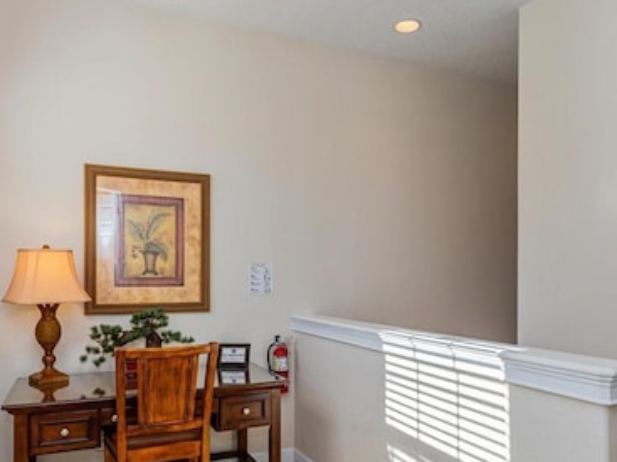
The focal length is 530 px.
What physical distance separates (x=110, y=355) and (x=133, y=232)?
727 mm

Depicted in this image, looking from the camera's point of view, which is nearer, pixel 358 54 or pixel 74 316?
pixel 74 316

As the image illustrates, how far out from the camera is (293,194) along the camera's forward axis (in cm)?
365

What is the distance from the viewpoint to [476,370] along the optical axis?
1.89m

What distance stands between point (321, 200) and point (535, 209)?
4.58ft

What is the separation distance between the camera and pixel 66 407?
2310 millimetres

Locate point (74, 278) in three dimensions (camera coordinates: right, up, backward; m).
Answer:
(-1.18, -0.25, -2.71)

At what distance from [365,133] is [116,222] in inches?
73.2

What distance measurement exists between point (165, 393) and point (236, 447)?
122 cm

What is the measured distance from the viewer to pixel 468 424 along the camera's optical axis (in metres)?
1.93

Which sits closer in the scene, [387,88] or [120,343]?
[120,343]

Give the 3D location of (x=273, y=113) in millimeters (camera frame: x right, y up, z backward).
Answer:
(-233, 781, -3642)

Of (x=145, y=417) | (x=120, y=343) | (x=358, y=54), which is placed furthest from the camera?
(x=358, y=54)

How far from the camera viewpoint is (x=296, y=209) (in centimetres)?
365

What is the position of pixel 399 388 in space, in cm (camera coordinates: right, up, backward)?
(42, -73, -238)

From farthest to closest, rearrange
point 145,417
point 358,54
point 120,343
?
point 358,54
point 120,343
point 145,417

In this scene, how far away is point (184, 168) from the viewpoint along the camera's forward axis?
11.0 feet

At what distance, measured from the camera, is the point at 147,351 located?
223cm

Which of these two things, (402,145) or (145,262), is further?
(402,145)

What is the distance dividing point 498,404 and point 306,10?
2570mm

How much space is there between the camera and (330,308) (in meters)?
3.66

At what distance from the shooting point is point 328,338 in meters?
3.08

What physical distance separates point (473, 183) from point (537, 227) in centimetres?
130
